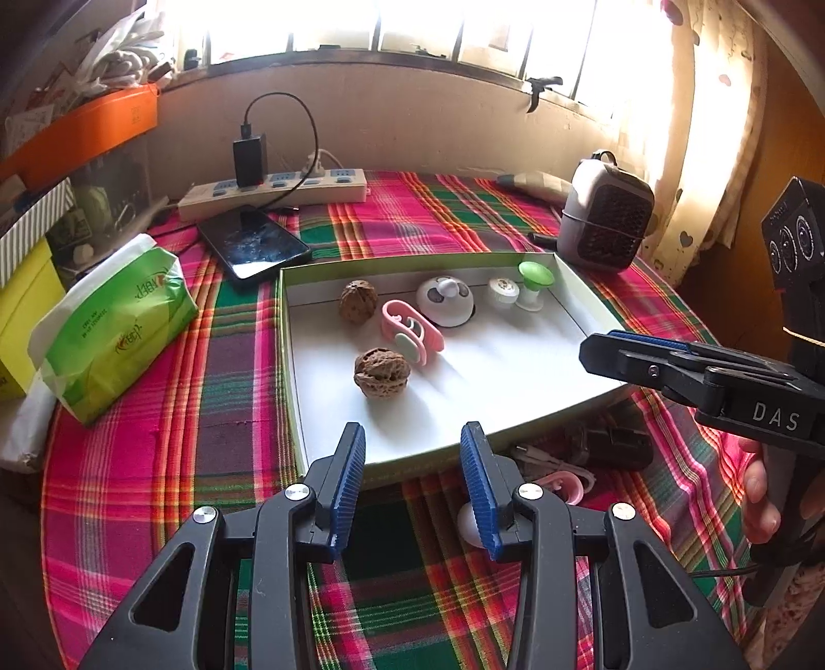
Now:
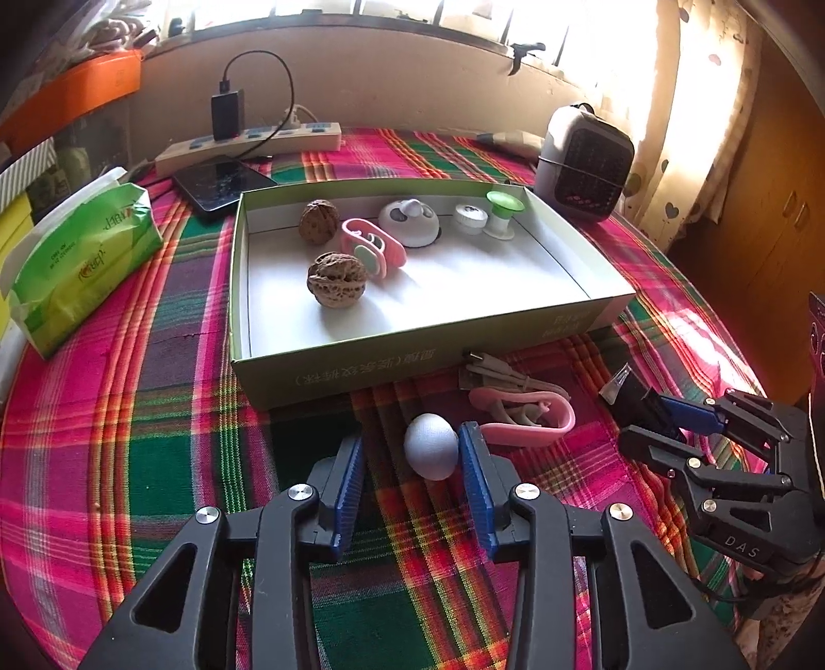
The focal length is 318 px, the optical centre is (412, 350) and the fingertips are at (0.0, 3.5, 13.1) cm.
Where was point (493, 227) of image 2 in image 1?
[524, 299]
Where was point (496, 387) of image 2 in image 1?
[534, 472]
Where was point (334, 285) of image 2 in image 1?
[380, 384]
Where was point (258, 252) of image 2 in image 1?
[299, 331]
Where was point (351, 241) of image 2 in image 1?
[392, 327]
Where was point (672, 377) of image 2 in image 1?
[682, 436]
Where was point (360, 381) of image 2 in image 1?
[411, 477]
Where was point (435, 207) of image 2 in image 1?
[469, 280]
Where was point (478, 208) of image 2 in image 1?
[510, 282]
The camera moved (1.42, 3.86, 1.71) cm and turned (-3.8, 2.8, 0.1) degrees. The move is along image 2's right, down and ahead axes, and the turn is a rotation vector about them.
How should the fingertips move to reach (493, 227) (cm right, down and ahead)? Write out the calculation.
Match in image 1: (524, 299)
Lens distortion: too large to triangulate
Depth by eye ≈ 24.1 cm
Right of the camera ≈ 6.6 cm
Down from the camera ≈ -10.1 cm
Offset = (right, down, depth) − fingertips = (6.6, -10.1, 24.1) − (0.0, 3.5, 13.1) = (6.6, -13.6, 11.0) cm
Would the fingertips close on that exact spot? no
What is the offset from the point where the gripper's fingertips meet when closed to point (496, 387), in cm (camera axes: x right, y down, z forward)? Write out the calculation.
Match in image 1: (534, 472)
Lens distortion: too large to triangulate
Depth by eye ≈ 14.3 cm
Right of the camera = (x − centre x) × depth ÷ focal length = (496 − 412) × 14.3 ÷ 318 = 3.8 cm
Down from the camera = (y − centre y) × depth ÷ focal length = (387 − 350) × 14.3 ÷ 318 = 1.7 cm
Offset = (right, down, depth) − fingertips = (3.8, 1.7, 14.3) − (0.0, 3.5, 13.1) = (3.8, -1.8, 1.2) cm
Would the fingertips close on that exact spot? no
